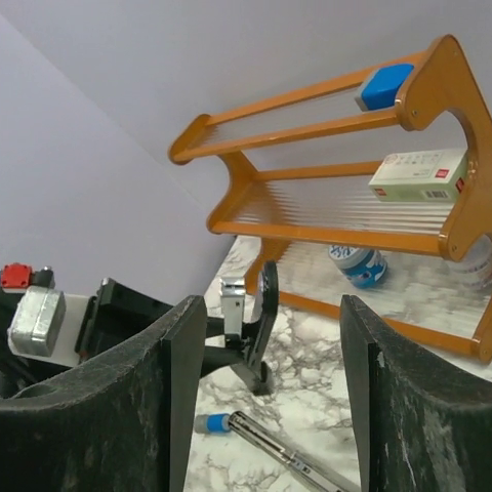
Let me know the depth of the wooden rack. (Unit: centimetres)
~76.0 centimeters
How wide is the box at 419,176 where the fingers would close on it? (Unit: centimetres)
~5.9 centimeters
Compare the small jar at 362,263 with the box at 419,176: which one is closer to the camera?
the box
Let me check the distance from the wooden rack at 271,207 to the small jar at 362,263. (Unit: centimetres)
~19.9 centimeters
